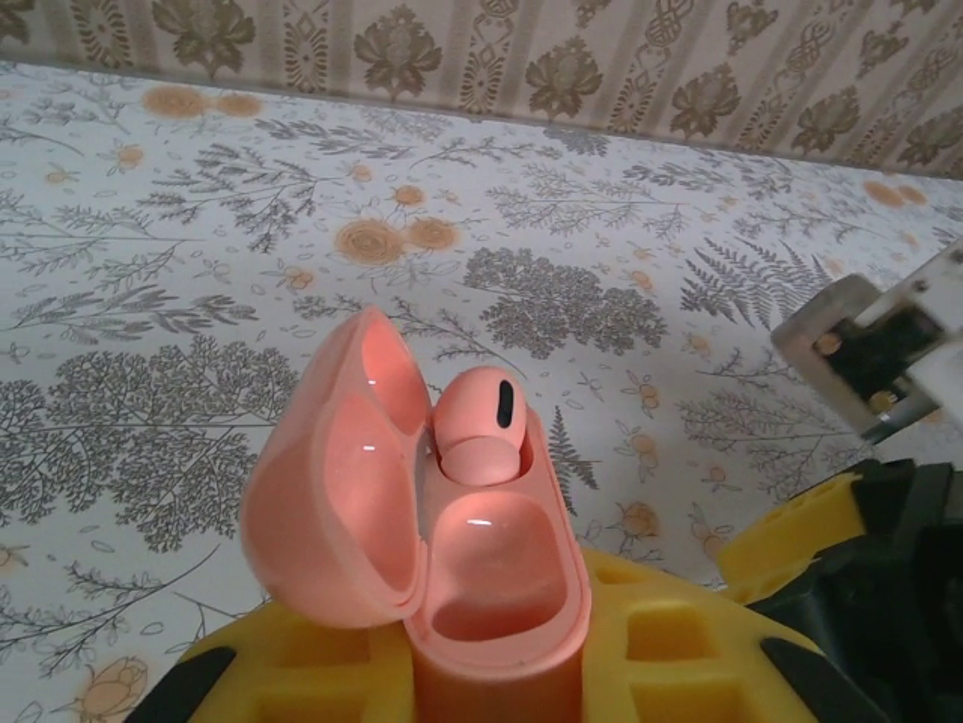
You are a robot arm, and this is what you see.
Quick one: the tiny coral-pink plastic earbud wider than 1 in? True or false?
false
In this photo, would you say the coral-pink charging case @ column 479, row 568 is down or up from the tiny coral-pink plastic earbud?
down
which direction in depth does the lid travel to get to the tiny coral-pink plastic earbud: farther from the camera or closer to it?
farther
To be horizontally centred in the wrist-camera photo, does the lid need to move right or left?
right
